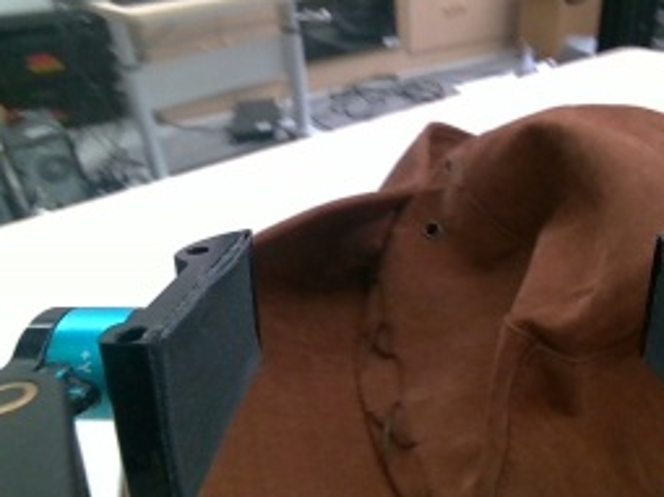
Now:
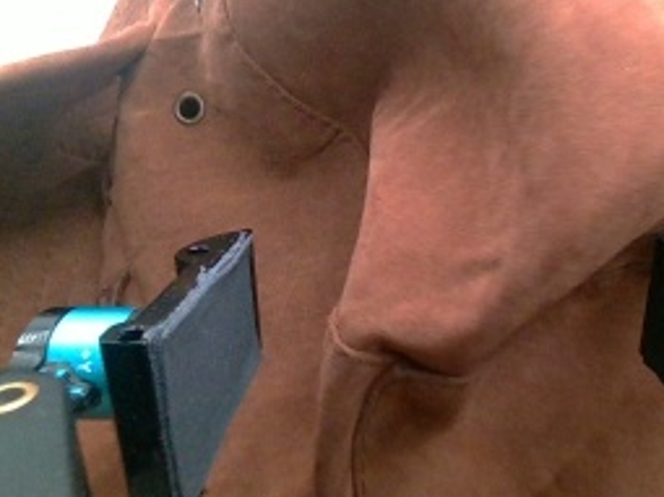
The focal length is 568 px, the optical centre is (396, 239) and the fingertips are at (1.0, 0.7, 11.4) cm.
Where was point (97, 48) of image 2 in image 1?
[380, 194]
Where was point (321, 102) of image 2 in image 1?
[511, 226]
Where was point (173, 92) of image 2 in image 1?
[423, 219]
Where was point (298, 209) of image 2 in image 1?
[491, 290]
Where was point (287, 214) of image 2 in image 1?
[484, 293]
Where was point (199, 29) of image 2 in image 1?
[445, 185]
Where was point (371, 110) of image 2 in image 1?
[539, 230]
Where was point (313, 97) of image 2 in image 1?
[507, 223]
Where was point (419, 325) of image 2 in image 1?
[549, 316]
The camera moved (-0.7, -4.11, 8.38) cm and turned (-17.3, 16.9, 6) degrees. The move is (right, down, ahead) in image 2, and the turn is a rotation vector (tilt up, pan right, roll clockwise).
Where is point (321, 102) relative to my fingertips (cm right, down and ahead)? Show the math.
In image 1: (511, 226)
Lens distortion: small
With the camera's turn undone = (511, 226) rotated by (17.3, -16.9, -6) degrees = (331, 45)
Parallax in y = 45 - 102 = -57 px
Pixels from centre = 45 - 239 = -194 px
Depth = (focal length * move down - pixels from centre * move ahead) / parallax = (568 * (-4.11) - (-194) * 8.38) / (-57) = (-2334.48 - (-1625.72)) / (-57) = -708.76 / (-57) = 12.4 cm
Right of the camera = (x - centre x) * depth / focal length = (321 - 396) * 12.4 / 568 = -1.6 cm
Down from the camera = (y - centre y) * depth / focal length = (102 - 239) * 12.4 / 568 = -3.0 cm
Offset = (right, down, depth) - fingertips = (-1.6, -3.0, 12.4) - (1.0, 0.7, 11.4) = (-2.6, -3.7, 1.0) cm
Would the fingertips close on that exact spot? no
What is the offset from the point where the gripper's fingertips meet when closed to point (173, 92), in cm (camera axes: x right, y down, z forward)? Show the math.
In image 1: (423, 219)
Lens distortion: small
With the camera's turn undone = (423, 219) rotated by (17.3, -16.9, -6) degrees = (236, 42)
Parallax in x = 236 - 173 = 63 px
Pixels from centre = 236 - 396 = -160 px
Depth = (focal length * move right - pixels from centre * move ahead) / parallax = (568 * (-0.7) - (-160) * 8.38) / 63 = (-397.6 - (-1340.8)) / 63 = 943.2 / 63 = 15.0 cm
Right of the camera = (x - centre x) * depth / focal length = (173 - 396) * 15.0 / 568 = -5.9 cm
Down from the camera = (y - centre y) * depth / focal length = (92 - 239) * 15.0 / 568 = -3.9 cm
Offset = (right, down, depth) - fingertips = (-5.9, -3.9, 15.0) - (1.0, 0.7, 11.4) = (-6.9, -4.6, 3.6) cm
Would the fingertips close on that exact spot? no
